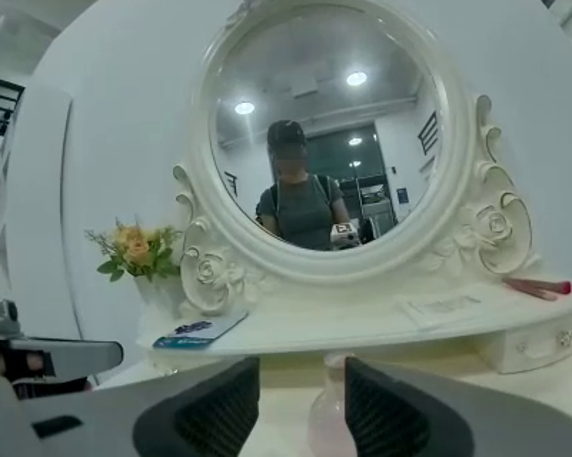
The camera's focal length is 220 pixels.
**Question:** How far away from the viewer does point <219, 263> sit in cm?
**Answer:** Around 38.8 centimetres

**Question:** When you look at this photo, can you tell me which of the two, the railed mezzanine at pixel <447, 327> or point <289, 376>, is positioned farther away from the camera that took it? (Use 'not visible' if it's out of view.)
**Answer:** not visible

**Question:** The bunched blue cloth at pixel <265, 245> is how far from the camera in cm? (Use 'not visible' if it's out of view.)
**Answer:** not visible

